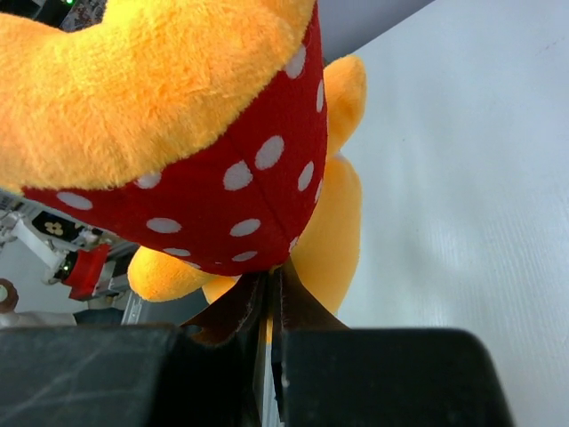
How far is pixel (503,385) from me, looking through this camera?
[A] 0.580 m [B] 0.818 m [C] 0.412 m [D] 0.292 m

[D]

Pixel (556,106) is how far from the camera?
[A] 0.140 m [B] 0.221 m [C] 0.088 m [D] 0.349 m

[D]

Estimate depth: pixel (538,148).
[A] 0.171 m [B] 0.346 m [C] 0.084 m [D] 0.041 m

[B]

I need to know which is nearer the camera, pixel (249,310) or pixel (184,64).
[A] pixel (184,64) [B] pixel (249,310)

[A]

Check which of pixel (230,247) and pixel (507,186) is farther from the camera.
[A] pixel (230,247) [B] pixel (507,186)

[B]

